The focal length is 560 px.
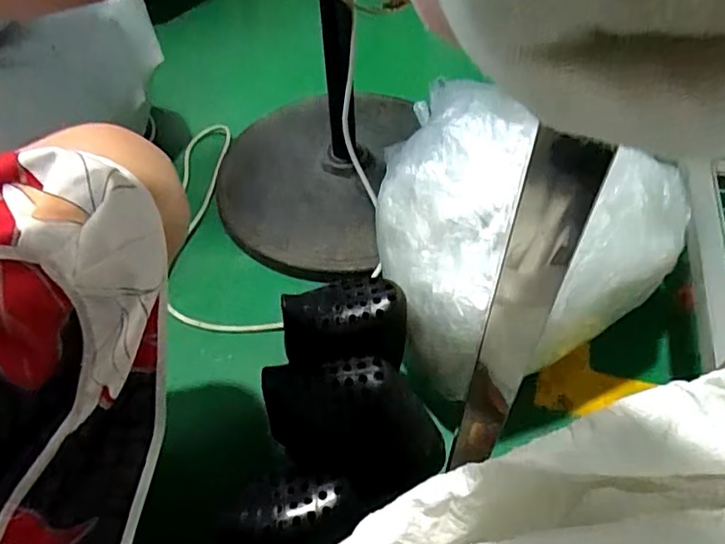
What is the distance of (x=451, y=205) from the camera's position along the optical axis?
55.1cm

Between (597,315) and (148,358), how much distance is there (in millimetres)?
429

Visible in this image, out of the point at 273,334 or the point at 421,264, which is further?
the point at 273,334

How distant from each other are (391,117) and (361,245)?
28.3 centimetres

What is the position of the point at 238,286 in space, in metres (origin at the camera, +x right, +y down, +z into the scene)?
(-0.172, 0.020, 0.781)

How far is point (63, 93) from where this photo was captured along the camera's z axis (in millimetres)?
738

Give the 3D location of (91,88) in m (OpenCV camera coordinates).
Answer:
(-0.366, -0.248, 0.761)

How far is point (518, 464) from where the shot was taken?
26.5 centimetres

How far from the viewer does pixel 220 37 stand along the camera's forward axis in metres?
1.105

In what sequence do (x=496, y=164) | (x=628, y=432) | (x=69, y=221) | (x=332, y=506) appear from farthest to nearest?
(x=496, y=164) > (x=332, y=506) > (x=69, y=221) > (x=628, y=432)

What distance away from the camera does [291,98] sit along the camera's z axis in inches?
43.07

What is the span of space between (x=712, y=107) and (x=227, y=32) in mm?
1126

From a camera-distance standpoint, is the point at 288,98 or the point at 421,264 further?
the point at 288,98

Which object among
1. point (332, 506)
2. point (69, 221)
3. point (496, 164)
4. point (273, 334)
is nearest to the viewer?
point (69, 221)

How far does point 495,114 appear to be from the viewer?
22.27 inches

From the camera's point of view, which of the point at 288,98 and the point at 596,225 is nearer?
the point at 596,225

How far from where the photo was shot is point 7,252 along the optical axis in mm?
352

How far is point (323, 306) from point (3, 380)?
26.3cm

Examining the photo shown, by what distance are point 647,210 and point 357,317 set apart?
12.07 inches

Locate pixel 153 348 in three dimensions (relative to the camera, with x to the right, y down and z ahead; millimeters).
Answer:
(-153, 56, 412)

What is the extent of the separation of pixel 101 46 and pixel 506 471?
76.4cm

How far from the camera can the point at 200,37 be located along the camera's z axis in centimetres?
113.5

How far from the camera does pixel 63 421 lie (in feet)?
1.214
